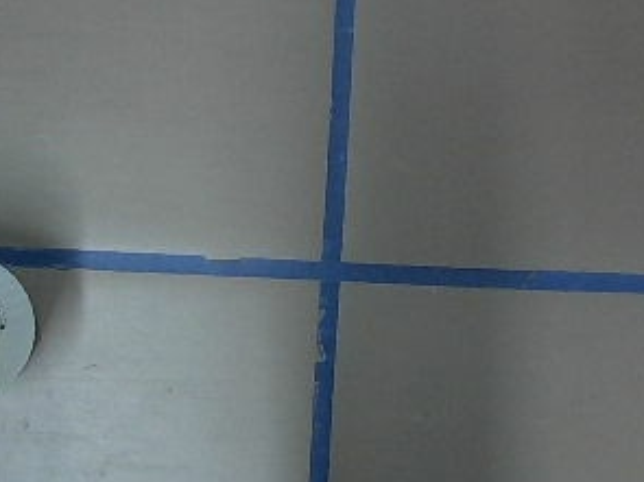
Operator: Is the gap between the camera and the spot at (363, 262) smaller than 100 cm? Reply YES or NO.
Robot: YES
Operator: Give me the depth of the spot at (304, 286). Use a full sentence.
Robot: The camera depth at the spot at (304, 286) is 52.1 cm.
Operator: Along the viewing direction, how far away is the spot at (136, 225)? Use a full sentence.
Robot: The estimated depth of the spot at (136, 225) from the camera is 51.3 cm.
